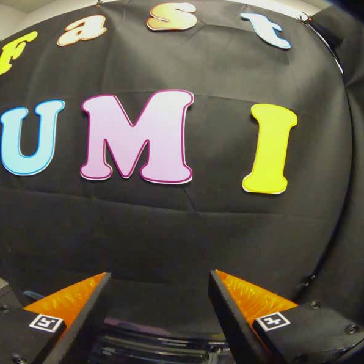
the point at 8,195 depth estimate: 22 inches
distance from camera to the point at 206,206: 22 inches
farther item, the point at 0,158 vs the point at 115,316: the point at 115,316
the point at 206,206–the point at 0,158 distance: 32 inches
